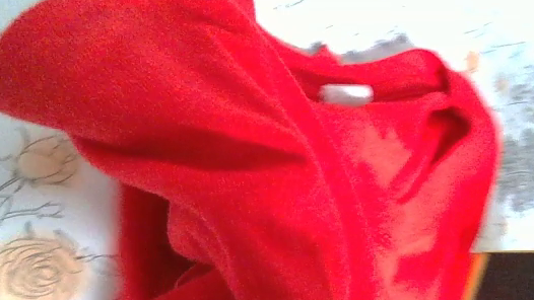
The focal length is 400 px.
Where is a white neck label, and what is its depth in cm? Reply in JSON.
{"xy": [345, 93], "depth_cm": 19.9}
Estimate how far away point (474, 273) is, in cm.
22.2
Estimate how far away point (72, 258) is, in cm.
14.1
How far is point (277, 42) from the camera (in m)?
0.190
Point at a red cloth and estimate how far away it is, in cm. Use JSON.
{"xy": [221, 124], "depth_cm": 7.5}
